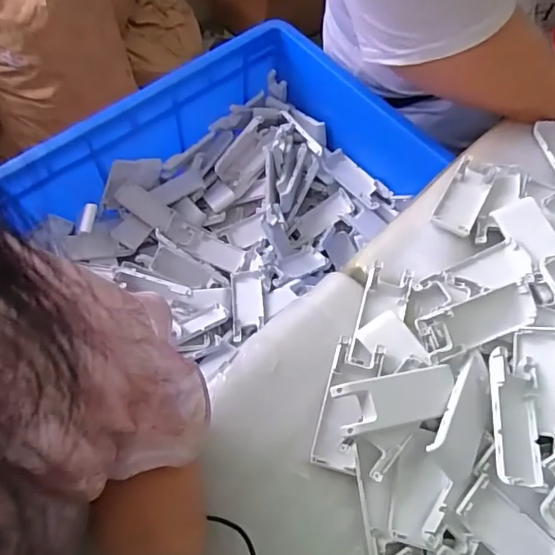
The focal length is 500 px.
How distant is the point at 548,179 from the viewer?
550mm

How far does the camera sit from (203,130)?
756mm

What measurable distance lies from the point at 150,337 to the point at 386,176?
52.8 cm

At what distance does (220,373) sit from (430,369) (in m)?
0.17

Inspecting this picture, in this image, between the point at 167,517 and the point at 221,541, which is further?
the point at 221,541

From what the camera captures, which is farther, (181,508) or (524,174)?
(524,174)

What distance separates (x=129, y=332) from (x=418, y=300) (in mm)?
274

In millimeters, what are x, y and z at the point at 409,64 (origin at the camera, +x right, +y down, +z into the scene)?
(133, -213, 539)

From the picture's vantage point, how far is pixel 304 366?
42.6 cm

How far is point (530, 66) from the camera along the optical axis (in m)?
0.53

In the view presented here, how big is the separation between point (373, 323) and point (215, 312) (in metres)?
0.24

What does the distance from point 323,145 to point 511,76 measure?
27.6cm

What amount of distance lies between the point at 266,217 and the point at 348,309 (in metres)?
0.27

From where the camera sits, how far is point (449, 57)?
521 millimetres

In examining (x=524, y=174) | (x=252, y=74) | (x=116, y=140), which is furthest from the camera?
(x=252, y=74)

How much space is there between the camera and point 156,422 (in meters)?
0.29

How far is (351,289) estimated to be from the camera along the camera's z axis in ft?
1.52

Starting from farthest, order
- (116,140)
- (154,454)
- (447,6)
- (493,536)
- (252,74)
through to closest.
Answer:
(252,74) > (116,140) > (447,6) > (493,536) > (154,454)

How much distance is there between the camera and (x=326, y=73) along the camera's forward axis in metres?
0.72

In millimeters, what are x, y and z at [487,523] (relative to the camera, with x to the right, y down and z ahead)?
(153, 180, 356)

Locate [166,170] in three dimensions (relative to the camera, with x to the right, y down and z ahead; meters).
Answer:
(-0.165, -0.155, 0.742)

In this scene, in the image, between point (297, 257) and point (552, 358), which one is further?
point (297, 257)

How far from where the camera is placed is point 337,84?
723 millimetres
